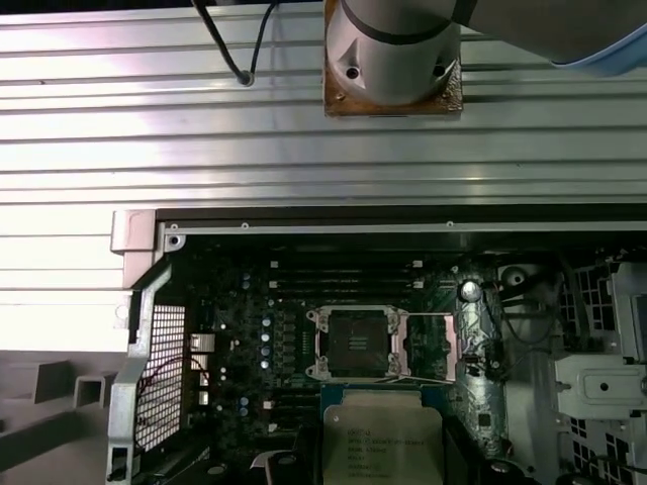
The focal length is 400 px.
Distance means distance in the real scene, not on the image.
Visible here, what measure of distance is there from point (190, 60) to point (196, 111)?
70mm

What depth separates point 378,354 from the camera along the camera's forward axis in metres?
0.392

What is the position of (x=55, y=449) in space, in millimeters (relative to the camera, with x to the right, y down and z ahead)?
(-280, 210, 412)

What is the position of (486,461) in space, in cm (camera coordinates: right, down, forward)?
(4.3, 5.7, 10.5)

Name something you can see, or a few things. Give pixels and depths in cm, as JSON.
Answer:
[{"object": "green motherboard", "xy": [254, 333], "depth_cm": 40.3}, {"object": "silvery hinged bracket", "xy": [403, 347], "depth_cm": 38.6}, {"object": "chip", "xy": [383, 440], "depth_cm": 13.2}]

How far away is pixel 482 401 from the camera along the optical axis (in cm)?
38.2

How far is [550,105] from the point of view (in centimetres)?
45.3

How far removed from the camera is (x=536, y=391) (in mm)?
392

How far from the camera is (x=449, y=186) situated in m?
0.444

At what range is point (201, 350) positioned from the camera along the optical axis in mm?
375

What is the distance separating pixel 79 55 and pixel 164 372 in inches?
16.78

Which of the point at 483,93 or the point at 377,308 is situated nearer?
the point at 377,308

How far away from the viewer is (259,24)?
1.614 ft

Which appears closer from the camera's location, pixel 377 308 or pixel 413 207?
pixel 413 207

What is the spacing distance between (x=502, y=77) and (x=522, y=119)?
56 mm

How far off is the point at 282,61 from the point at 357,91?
0.108 m

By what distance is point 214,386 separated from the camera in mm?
389
